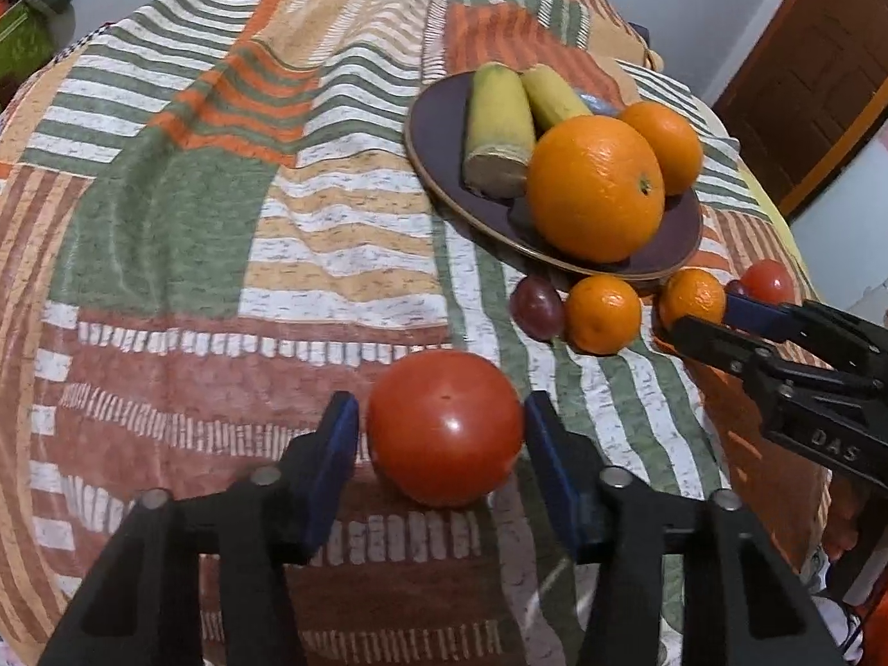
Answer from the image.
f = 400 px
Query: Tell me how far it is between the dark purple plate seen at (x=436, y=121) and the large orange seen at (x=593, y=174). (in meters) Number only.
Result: 0.109
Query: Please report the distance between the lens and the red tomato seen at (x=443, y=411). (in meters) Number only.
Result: 0.099
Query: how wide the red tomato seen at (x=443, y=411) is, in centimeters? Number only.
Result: 4.4
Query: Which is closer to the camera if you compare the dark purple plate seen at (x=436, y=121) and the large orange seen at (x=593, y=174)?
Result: large orange
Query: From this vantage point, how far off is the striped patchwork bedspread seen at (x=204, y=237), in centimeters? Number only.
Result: 14.7
